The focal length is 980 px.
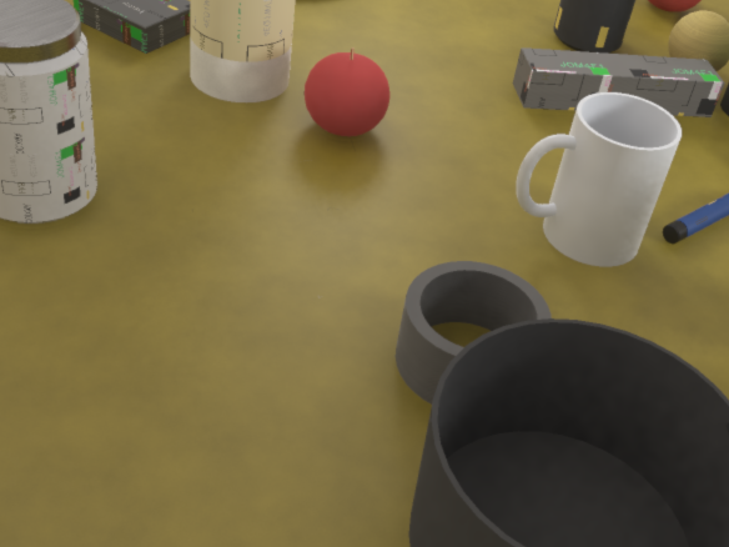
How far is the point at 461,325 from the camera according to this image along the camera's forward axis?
67.5 cm

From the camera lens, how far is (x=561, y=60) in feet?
2.989

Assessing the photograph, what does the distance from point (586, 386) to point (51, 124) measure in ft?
1.257

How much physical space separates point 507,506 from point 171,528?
0.187 meters

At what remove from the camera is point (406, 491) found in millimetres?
563

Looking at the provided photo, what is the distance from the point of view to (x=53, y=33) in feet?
2.063

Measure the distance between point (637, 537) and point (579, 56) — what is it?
0.518m

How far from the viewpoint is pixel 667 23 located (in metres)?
1.104

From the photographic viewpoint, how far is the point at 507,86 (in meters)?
0.942

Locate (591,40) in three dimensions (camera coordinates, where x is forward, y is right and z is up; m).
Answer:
(1.002, 0.236, 0.242)

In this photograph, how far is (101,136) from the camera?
2.612ft

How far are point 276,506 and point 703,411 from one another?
24.2cm

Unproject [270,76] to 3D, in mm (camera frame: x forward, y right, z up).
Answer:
(855, -82, 171)

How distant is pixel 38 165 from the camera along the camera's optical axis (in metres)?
0.669
